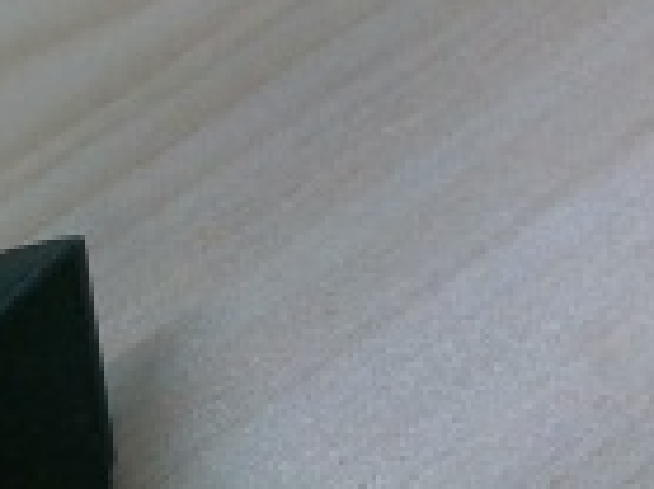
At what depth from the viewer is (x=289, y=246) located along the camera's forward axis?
10.1 cm

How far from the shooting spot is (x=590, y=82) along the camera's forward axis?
0.103 metres

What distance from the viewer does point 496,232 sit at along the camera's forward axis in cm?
9.8

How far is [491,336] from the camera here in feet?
0.310

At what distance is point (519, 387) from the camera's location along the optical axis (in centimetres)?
9.2

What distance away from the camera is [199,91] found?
0.110m

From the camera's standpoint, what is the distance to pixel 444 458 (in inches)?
3.57

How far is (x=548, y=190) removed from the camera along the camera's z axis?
99mm
